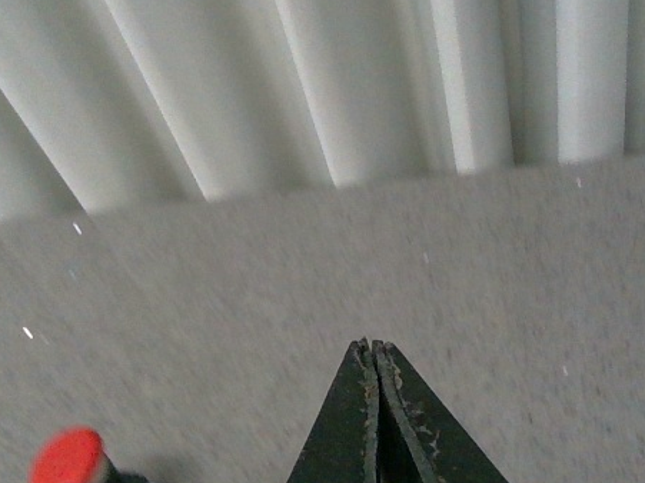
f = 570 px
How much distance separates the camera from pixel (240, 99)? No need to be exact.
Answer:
That's 52 cm.
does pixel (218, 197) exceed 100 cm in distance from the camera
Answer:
No.
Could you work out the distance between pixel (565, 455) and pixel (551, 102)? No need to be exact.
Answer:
Around 29 cm.
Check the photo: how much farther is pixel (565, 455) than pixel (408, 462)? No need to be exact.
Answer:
That's about 22 cm.
